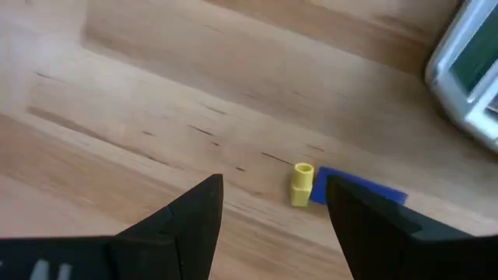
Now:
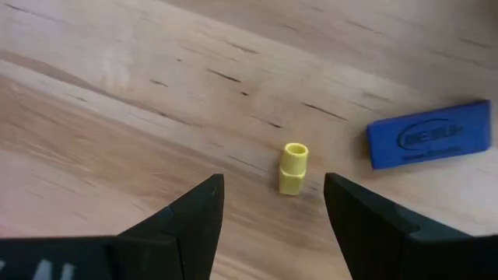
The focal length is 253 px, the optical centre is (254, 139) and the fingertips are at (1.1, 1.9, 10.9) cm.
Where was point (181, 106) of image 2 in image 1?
[166, 152]
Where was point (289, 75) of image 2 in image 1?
[250, 130]
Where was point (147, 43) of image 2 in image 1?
[141, 104]
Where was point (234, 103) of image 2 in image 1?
[208, 151]
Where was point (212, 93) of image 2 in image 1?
[191, 143]
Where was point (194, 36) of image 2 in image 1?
[178, 99]
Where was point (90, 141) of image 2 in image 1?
[91, 177]
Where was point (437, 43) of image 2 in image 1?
[363, 110]
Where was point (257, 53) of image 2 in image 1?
[226, 114]
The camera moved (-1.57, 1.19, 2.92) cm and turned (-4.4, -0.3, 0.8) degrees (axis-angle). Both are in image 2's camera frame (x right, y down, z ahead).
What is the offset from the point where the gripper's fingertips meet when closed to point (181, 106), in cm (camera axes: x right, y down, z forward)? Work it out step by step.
In image 1: (166, 152)
Lens distortion: small
With the camera's turn undone = (166, 152) rotated by (4.4, 0.3, -0.8) degrees = (168, 134)
Disparity in y = 134 - 106 = 28 px
Pixels from centre = 134 - 139 = -5 px
Depth = (focal length * move down - pixels from centre * move ahead) / disparity = (253 * 1.19 - (-5) * 2.92) / 28 = (301.07 - (-14.6)) / 28 = 315.67 / 28 = 11.3 cm
Right of the camera = (x - centre x) * depth / focal length = (181 - 254) * 11.3 / 253 = -3.3 cm
Down from the camera = (y - centre y) * depth / focal length = (106 - 139) * 11.3 / 253 = -1.5 cm
From the fingertips = (right, down, depth) - fingertips = (-3.3, -1.5, 11.3) - (1.1, 1.9, 10.9) = (-4.4, -3.4, 0.4) cm
Between the fingers? no
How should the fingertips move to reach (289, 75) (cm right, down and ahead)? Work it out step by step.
In image 1: (250, 130)
Lens distortion: small
With the camera's turn undone = (250, 130) rotated by (4.4, 0.3, -0.8) degrees = (251, 111)
Disparity in x = 251 - 289 = -38 px
Pixels from centre = 251 - 254 = -3 px
Depth = (focal length * move right - pixels from centre * move ahead) / disparity = (253 * (-1.57) - (-3) * 2.92) / (-38) = (-397.21 - (-8.76)) / (-38) = -388.45 / (-38) = 10.2 cm
Right of the camera = (x - centre x) * depth / focal length = (289 - 254) * 10.2 / 253 = 1.4 cm
Down from the camera = (y - centre y) * depth / focal length = (75 - 139) * 10.2 / 253 = -2.6 cm
From the fingertips = (right, down, depth) - fingertips = (1.4, -2.6, 10.2) - (1.1, 1.9, 10.9) = (0.3, -4.5, -0.7) cm
Between the fingers? no
